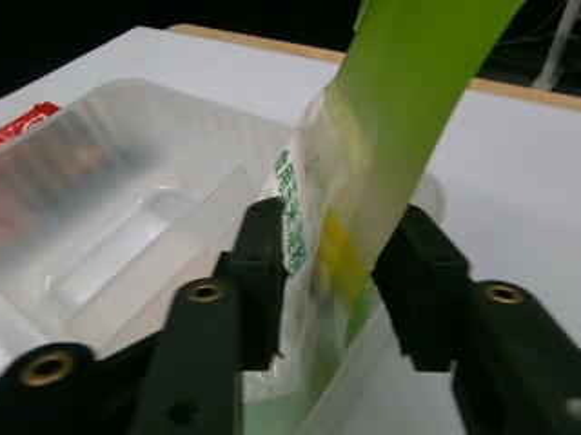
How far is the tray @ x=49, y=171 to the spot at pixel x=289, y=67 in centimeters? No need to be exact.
About 27 cm apart.
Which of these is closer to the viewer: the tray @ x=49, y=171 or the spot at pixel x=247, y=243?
The spot at pixel x=247, y=243 is nearer.
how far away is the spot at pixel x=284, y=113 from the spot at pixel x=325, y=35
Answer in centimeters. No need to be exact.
It's about 145 cm.
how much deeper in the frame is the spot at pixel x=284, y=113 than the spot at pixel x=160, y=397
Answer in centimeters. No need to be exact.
It's 33 cm farther away.
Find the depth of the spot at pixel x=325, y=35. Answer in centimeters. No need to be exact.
The depth is 166 cm.
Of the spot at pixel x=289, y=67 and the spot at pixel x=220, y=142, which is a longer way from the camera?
That would be the spot at pixel x=289, y=67.
